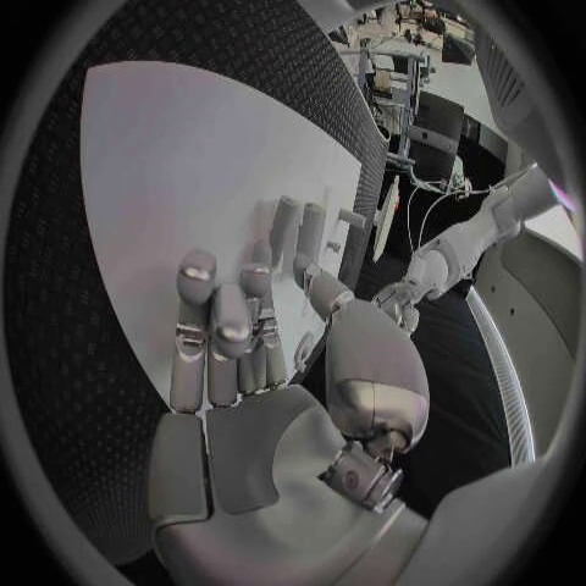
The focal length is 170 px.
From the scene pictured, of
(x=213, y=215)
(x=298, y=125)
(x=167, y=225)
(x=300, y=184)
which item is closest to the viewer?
(x=167, y=225)

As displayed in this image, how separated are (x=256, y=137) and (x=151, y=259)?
92 millimetres

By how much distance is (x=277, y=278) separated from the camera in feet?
0.57

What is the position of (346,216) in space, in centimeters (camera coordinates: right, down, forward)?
(8.8, -9.4, 23.3)

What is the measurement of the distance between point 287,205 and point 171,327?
11.5cm

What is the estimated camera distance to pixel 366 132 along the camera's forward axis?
0.842 ft

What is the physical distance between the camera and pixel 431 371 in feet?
3.44

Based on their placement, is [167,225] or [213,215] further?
[213,215]

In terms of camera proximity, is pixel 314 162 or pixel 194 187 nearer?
pixel 194 187

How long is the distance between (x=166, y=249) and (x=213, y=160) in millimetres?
49

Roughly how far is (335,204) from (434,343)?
1841 millimetres

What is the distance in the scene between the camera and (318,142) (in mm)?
145

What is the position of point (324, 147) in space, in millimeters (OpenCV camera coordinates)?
(40, -133, 156)

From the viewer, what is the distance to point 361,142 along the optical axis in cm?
25.2

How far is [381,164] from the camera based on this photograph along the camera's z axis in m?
0.44

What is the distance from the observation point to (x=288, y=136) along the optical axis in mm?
113

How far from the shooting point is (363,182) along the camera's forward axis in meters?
0.33

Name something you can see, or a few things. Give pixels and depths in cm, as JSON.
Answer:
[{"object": "block", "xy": [283, 225], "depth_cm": 13.6}]
